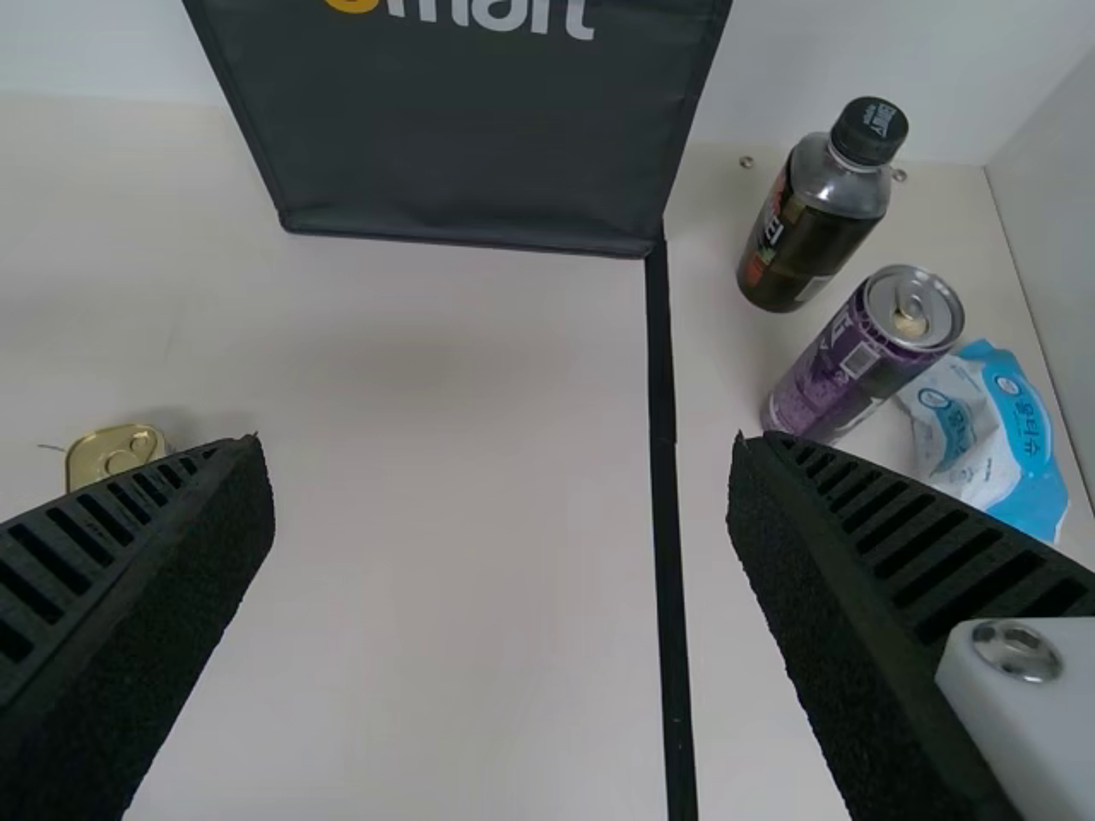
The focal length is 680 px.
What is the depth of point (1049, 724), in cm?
5.4
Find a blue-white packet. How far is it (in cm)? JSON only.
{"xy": [982, 435], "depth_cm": 42.7}
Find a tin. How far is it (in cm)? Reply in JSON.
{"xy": [113, 454], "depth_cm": 39.7}
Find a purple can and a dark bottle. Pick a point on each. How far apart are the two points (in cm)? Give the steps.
Purple can: pixel (854, 360), depth ≈ 36.9 cm
Dark bottle: pixel (818, 212), depth ≈ 43.0 cm
Offset across the image ≈ 9.9 cm
Depth offset = 43.0 - 36.9 = 6.1 cm
Straight-line distance = √(offset across the image² + depth offset²) = √(9.9² + 6.1²) = 11.6 cm
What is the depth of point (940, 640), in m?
0.070
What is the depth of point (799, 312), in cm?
53.0
